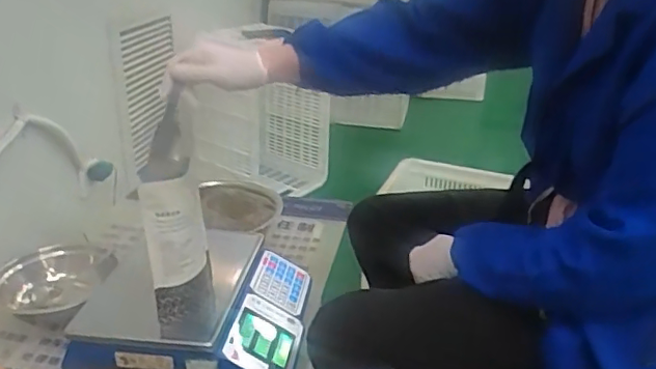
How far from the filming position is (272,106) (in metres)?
2.42

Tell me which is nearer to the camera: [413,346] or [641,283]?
[641,283]

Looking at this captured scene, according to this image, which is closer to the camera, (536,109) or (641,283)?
(641,283)

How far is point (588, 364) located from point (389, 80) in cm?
47.1

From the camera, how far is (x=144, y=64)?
161.5 cm

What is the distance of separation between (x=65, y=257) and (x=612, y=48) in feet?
3.22

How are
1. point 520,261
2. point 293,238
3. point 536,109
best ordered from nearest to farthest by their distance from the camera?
point 520,261 < point 536,109 < point 293,238

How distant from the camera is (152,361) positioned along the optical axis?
0.83 m

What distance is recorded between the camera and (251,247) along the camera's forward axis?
1.06 metres

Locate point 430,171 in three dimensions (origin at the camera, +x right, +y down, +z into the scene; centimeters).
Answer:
(30.2, -3.8, 173.9)

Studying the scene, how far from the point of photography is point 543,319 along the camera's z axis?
2.510 feet

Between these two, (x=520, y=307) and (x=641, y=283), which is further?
(x=520, y=307)

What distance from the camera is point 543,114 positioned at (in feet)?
2.70

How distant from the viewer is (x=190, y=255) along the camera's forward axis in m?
0.83

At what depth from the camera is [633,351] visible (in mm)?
722

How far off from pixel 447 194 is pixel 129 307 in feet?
2.27

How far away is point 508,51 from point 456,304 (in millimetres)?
382

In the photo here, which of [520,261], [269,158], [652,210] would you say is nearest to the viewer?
[652,210]

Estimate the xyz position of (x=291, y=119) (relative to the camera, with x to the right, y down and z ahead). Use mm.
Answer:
(-149, -263, 2383)

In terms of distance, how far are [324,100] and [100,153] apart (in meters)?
0.85

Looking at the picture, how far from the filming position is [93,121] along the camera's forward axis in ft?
5.37

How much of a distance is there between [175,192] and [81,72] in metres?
1.04

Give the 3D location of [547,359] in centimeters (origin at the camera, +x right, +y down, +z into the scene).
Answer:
(29.6, 23.6, 79.4)
